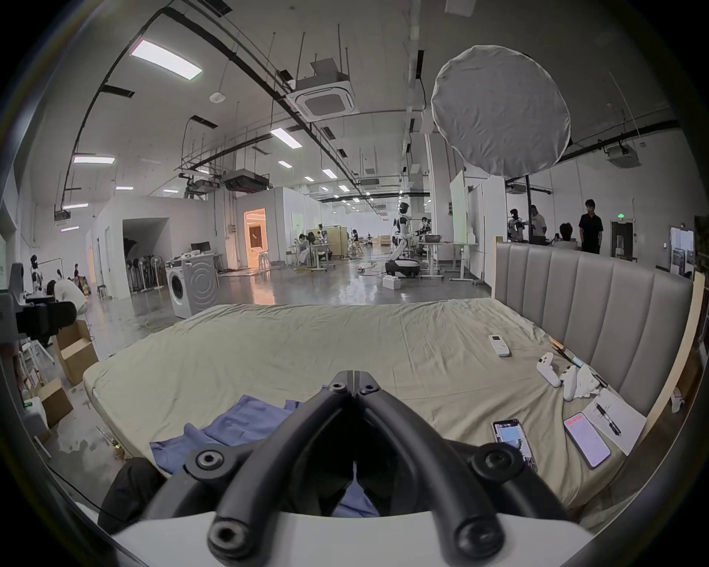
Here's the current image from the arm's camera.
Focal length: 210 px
Find any shirt. Give the pixel, then the depth in mm. (238, 419), 384 mm
Tell me by how much the surface at (313, 267) is farther from the camera than the remote at (499, 346). about 5640 mm
